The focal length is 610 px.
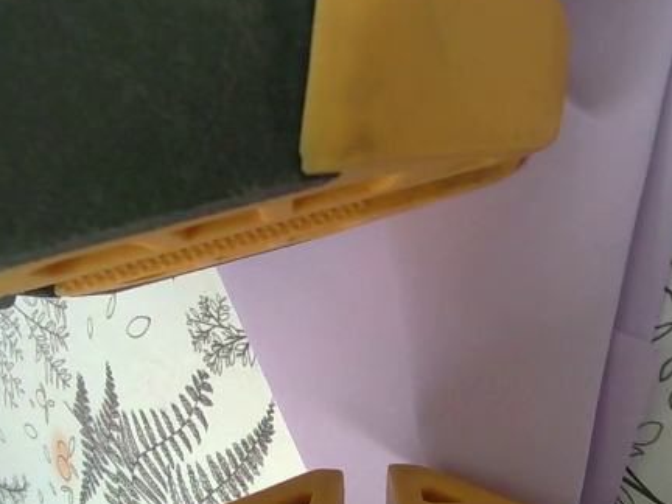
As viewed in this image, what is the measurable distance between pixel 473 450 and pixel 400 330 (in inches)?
0.87

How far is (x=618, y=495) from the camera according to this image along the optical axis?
80 mm

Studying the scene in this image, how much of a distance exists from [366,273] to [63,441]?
0.14 meters

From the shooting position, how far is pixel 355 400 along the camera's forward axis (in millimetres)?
109

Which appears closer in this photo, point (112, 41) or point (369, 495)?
point (112, 41)

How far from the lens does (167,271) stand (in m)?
0.08

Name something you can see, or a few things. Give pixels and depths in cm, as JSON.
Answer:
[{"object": "folded lavender paper", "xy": [486, 308], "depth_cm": 8.9}]

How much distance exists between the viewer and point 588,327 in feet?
0.26

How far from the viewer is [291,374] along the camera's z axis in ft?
0.40

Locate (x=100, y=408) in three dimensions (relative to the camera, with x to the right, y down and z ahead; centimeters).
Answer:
(-6.8, 4.5, 17.8)

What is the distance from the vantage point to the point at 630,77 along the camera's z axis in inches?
2.91

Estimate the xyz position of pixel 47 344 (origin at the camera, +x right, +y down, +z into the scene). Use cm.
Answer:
(-9.2, 3.0, 19.8)

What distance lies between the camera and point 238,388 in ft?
0.44

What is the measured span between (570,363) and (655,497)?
2.0 cm

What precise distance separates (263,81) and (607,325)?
59mm

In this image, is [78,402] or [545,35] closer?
[545,35]

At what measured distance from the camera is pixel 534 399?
0.09m

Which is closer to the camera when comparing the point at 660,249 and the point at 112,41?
the point at 112,41
